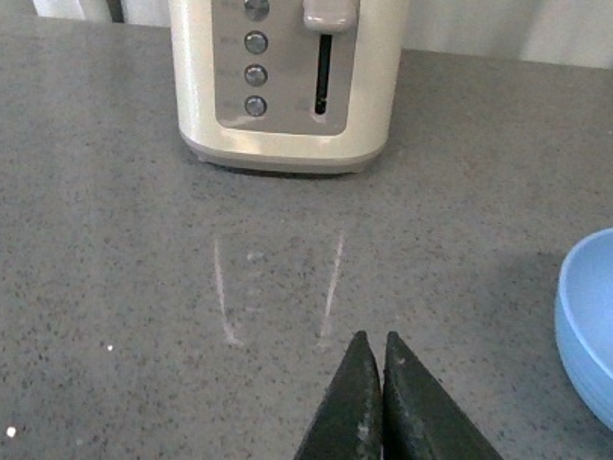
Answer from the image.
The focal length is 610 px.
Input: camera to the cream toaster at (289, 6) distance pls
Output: 35.2 cm
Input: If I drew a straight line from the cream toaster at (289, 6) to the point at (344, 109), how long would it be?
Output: 7.3 cm
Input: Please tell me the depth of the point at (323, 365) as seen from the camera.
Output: 31.4 cm
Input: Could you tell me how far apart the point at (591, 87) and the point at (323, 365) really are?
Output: 48.0 cm
